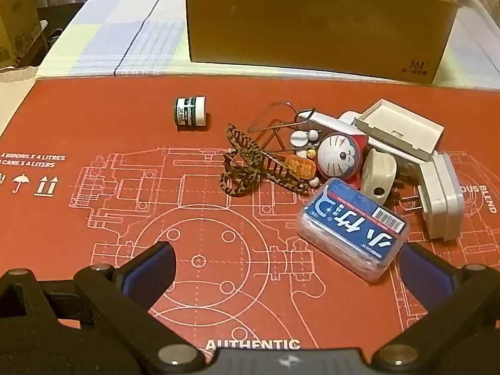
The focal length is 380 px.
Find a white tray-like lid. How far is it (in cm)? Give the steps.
Position in the image: (400, 129)
Endpoints: (364, 111), (436, 144)
Apparent span = √((436 − 364)² + (144 − 111)²) = 79 px
True span ≈ 8.9 cm
Distance = focal length × true span / apparent span = 380 × 8.9 / 79 = 42.8 cm
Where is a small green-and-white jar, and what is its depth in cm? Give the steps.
Position in the image: (190, 111)
Endpoints: (173, 111), (205, 111)
Apparent span = 205 − 173 = 32 px
True span ≈ 3.4 cm
Distance = focal length × true span / apparent span = 380 × 3.4 / 32 = 40.4 cm
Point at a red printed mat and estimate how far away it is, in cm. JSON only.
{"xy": [97, 197], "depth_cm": 32.4}
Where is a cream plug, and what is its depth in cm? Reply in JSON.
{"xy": [378, 177], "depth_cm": 31.9}
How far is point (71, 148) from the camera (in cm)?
36.3
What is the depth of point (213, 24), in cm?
44.2
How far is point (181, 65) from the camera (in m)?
0.477
